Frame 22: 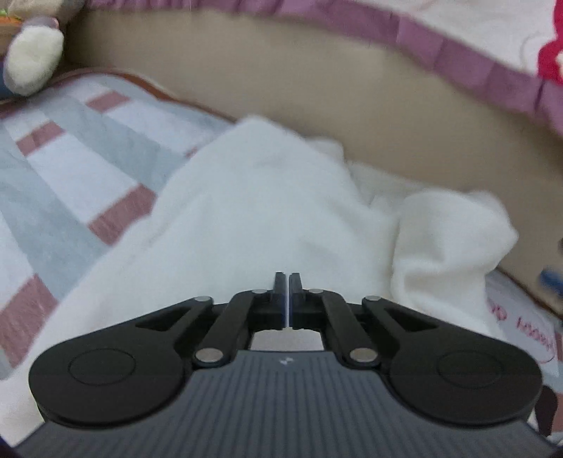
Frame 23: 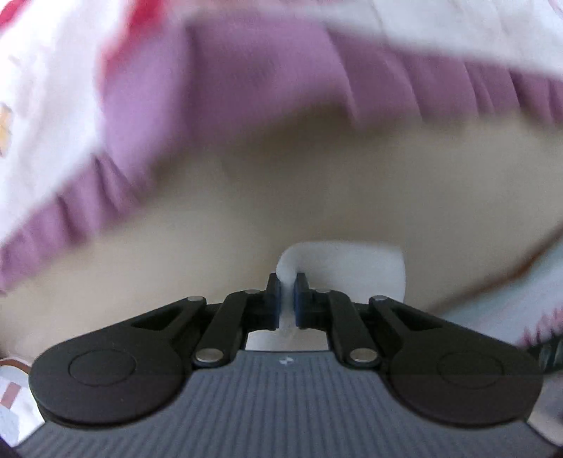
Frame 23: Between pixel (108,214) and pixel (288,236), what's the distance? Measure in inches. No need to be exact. approx 6 in
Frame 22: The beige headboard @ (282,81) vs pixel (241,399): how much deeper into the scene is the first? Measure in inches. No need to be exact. It's 9 in deeper.
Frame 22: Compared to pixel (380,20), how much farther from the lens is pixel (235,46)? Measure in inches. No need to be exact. Roughly 3 in.
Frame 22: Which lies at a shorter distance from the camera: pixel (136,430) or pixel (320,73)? Pixel (136,430) is closest.
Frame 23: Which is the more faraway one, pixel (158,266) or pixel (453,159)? Pixel (158,266) sits farther back.
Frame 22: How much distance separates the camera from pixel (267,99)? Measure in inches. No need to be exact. Close to 12 in.
